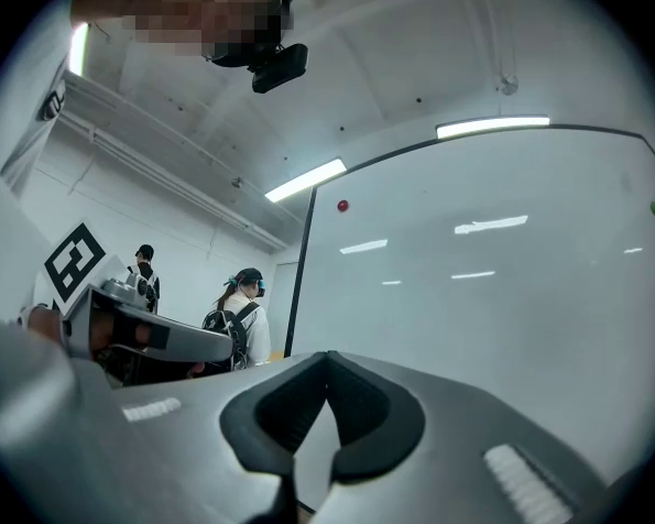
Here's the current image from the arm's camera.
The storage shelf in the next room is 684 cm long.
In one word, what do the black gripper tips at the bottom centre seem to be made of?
Rubber
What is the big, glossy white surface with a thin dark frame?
A whiteboard
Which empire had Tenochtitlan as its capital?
Tenochtitlan was the capital of the Aztec Empire.
Less than 20 ft from the camera: is that where pixel (294, 225) is?
Yes.
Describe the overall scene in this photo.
A wide-angle view from a gripper shows a bright room with white walls and strip lights on the ceiling. A large whiteboard fills the right side, while two people wearing caps and backpacks are in the background on the left. Another gripper-like device with a black-and-white square marker is nearby on the left.
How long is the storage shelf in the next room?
684 cm
What's the distance from my viewpoint to pixel (296, 139), in feet? Roughly is fine. Reply in plain English.
Maybe 7 ft.
